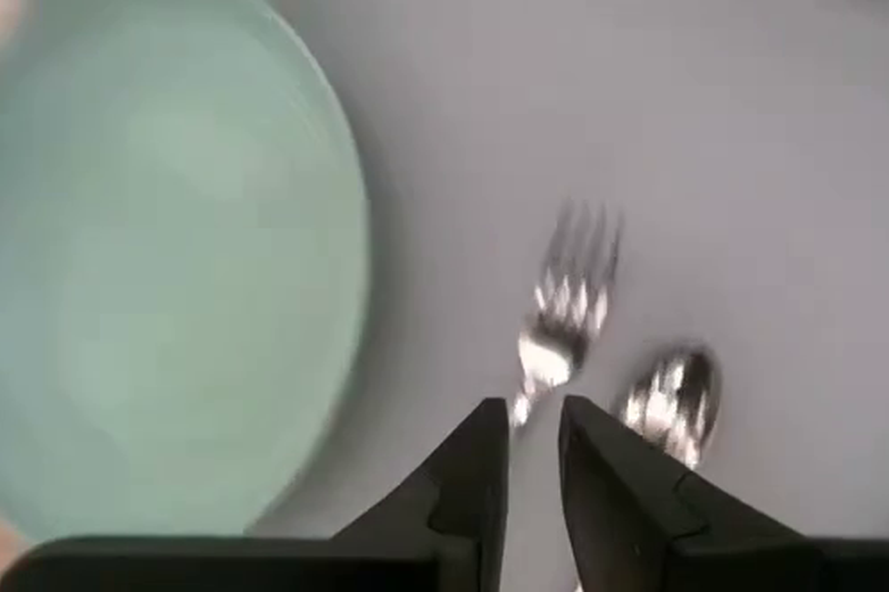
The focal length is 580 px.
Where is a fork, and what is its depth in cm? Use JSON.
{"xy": [564, 321], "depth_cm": 21.0}
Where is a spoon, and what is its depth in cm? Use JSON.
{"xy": [668, 407], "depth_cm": 19.9}
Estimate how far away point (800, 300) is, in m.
0.19
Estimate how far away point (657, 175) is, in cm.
20.2
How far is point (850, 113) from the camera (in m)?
0.18
